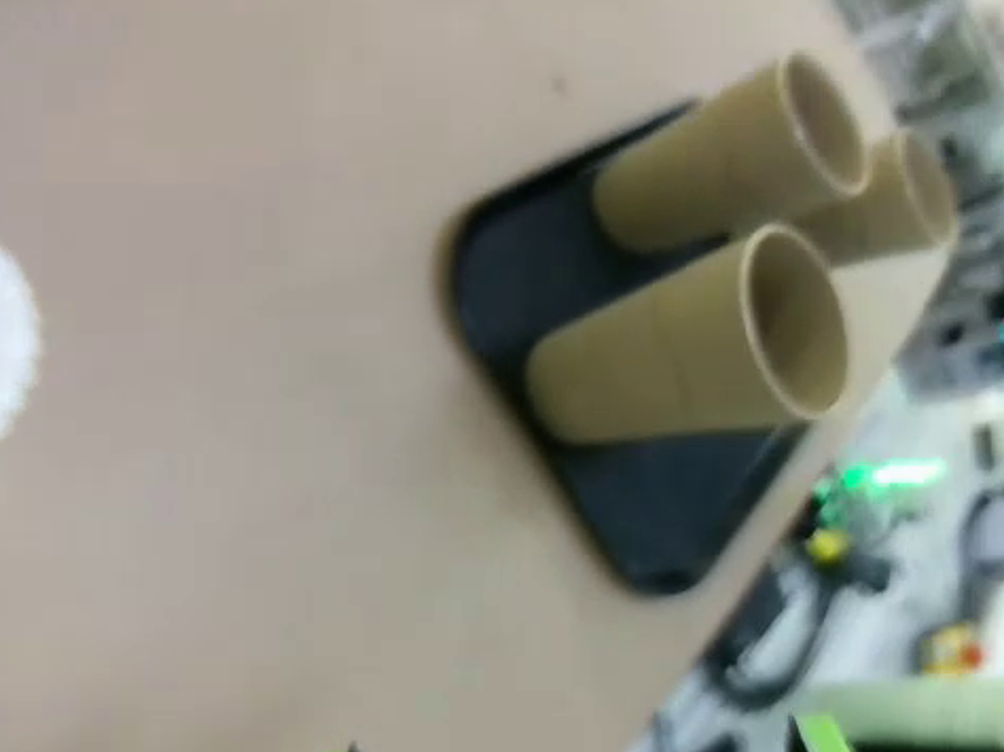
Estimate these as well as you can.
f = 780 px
Is the cup narrow enough to fit between fingers with a 0.2 m opening?
[A] Yes
[B] No
Answer:
[A] Yes
To bring the cup over to the black tray at column 659, row 505, does the robot need to move it down or up in the image?
[A] up
[B] down
Answer:
[B] down
compared to the cup, is the black tray at column 659, row 505 closer to or farther from the camera?
[A] farther
[B] closer
Answer:
[A] farther
